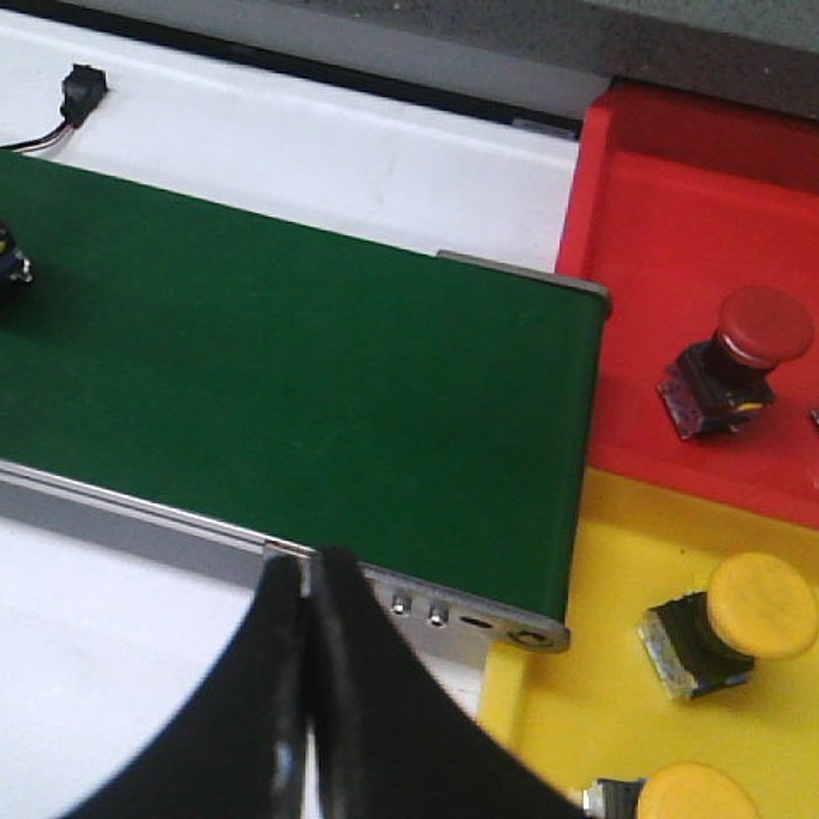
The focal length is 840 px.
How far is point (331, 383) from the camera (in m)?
0.34
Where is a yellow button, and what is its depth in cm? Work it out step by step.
Location: (760, 604)
Endpoints: (707, 605), (818, 605)
Size in the image = 818 - 707 = 111 px
Actual size ≈ 3.7 cm
Depth = focal length × actual size / size in the image = 840 × 3.7 / 111 = 28.0 cm
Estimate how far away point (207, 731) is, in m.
0.07
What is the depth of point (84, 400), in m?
0.33
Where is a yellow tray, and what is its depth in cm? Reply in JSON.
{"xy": [586, 715], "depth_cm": 34.0}
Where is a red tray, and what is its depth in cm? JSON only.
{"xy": [703, 197], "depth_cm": 48.5}
